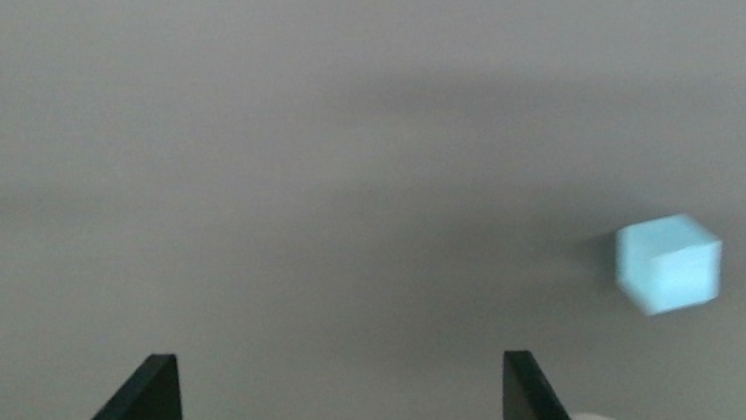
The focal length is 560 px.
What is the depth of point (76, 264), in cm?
49.5
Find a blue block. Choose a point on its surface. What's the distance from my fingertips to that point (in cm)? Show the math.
Where the fingertips would meet: pixel (343, 388), depth ≈ 16.4 cm
Blue block: pixel (667, 257), depth ≈ 49.6 cm
Forward = object depth - fingertip depth = 49.6 - 16.4 = 33.2 cm
Right of the fingertips ≈ 27.1 cm
Down from the fingertips ≈ 0.9 cm
Total distance = √(forward² + right² + down²) = √(33.2² + 27.1² + 0.9²) = 42.9 cm
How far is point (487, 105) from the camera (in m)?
0.480
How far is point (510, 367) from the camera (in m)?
0.143
